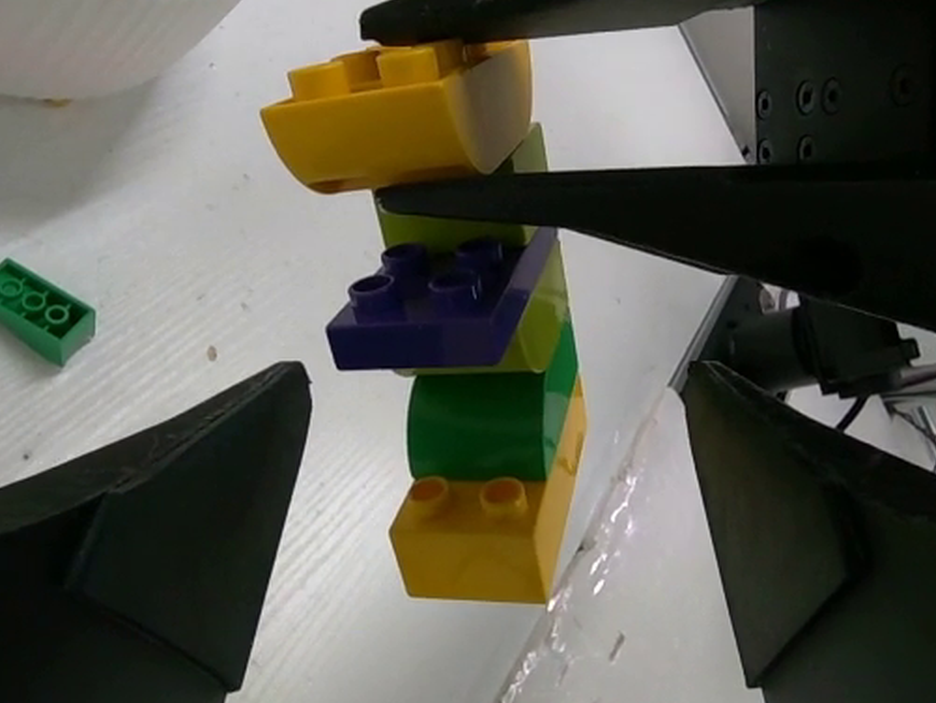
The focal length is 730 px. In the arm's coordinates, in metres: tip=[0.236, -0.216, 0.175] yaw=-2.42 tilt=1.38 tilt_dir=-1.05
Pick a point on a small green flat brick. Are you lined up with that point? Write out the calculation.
Small green flat brick: pixel (30, 309)
Spot straight below the gripper: (492, 375)
Error right in the picture ≈ -0.057 m
Error up in the picture ≈ 0.043 m
Picture right, in the arm's axes = (cos(yaw), sin(yaw)) = (cos(-2.42), sin(-2.42)) = (-0.751, -0.661)
Picture up, in the arm's axes = (-sin(yaw), cos(yaw)) = (0.661, -0.751)
Move = error right · picture right + error up · picture up = -0.057 · (-0.751, -0.661) + 0.043 · (0.661, -0.751) = (0.071, 0.005) m
Goal = tip + move = (0.236, -0.216) + (0.071, 0.005) = (0.307, -0.211) m
Distance to move = √(0.071² + 0.005²) = 0.071 m
Lined up (within 0.02 m)? 0.071 ≥ 0.02, so no
